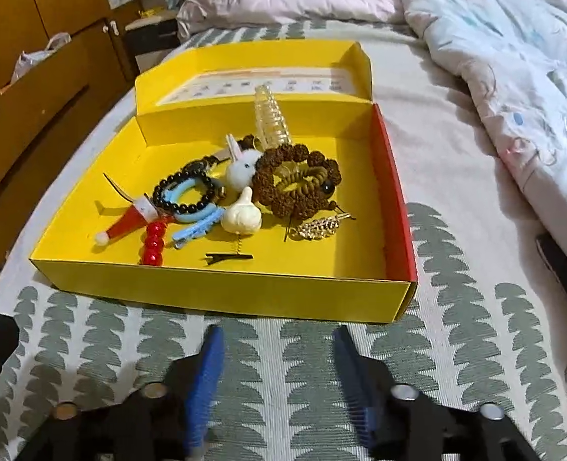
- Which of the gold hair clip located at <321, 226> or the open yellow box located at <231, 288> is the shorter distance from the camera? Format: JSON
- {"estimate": "open yellow box"}
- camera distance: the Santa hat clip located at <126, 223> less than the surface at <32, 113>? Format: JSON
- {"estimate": true}
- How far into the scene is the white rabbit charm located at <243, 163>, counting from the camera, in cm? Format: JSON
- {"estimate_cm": 28.0}
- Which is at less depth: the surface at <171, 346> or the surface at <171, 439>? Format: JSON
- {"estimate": "surface at <171, 439>"}
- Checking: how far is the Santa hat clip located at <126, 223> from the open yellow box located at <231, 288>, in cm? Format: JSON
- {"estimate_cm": 15.4}
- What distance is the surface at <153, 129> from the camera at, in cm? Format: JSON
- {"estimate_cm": 39.8}
